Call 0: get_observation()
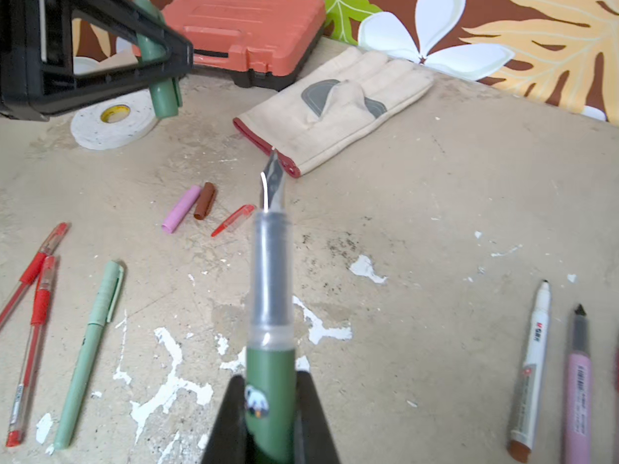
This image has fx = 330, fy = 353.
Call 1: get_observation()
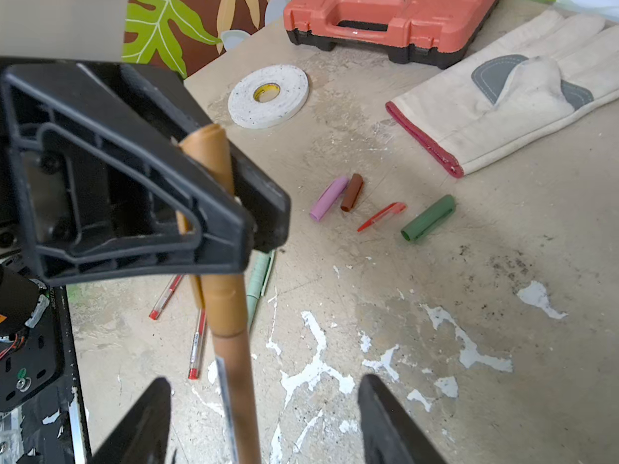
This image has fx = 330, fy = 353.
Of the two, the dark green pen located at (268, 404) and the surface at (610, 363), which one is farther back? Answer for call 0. the surface at (610, 363)
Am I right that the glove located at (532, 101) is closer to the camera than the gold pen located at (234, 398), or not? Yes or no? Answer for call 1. no
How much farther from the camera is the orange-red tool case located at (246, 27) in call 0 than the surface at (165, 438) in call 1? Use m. 0.366 m
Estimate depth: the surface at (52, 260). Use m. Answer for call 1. 0.101 m
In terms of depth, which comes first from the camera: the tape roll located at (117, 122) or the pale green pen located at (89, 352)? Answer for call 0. the pale green pen
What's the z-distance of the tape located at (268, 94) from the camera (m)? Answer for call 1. 0.478 m
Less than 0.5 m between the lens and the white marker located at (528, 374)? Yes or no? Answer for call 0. yes
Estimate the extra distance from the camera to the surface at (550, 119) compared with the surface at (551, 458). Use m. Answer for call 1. 0.112 m
